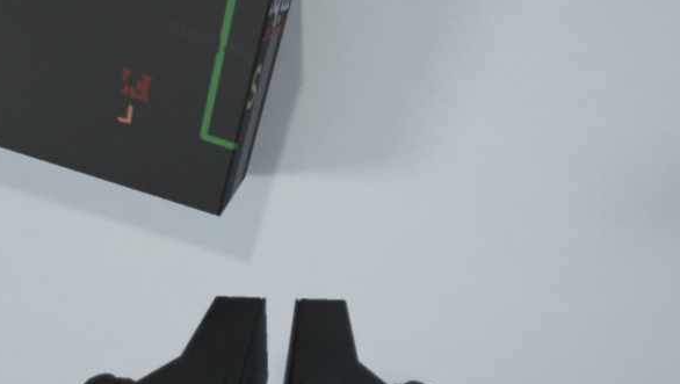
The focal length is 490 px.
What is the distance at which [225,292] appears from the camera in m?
0.186

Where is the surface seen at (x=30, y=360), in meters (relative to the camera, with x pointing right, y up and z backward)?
(-0.131, -0.072, -0.206)

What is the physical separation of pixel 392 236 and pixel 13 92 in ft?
0.388

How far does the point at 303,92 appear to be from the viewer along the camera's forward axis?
6.09 inches

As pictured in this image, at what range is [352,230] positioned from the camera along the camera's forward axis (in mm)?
172

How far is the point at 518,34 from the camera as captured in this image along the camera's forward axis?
0.473ft

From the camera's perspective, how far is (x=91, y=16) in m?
0.118

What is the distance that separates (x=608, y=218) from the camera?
0.165 m

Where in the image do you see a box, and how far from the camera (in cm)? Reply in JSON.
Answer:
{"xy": [80, 51], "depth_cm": 12.1}

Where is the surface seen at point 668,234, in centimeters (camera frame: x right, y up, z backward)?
(11.2, -1.5, -16.6)

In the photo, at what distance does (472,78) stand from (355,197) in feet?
0.175

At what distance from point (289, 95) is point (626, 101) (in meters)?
0.103

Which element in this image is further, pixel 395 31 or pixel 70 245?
pixel 70 245

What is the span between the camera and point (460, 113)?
6.06 inches

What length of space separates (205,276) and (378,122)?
0.286 feet

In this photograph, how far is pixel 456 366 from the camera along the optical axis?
19.4 cm
